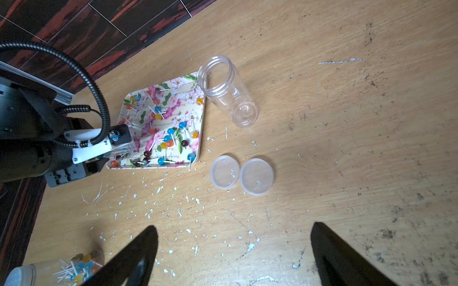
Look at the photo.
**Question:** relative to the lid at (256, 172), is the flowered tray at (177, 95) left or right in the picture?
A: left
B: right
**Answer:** A

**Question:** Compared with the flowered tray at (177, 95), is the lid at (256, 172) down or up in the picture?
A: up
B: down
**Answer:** B

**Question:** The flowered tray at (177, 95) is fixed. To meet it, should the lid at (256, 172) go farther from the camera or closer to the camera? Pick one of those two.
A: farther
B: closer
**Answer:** A

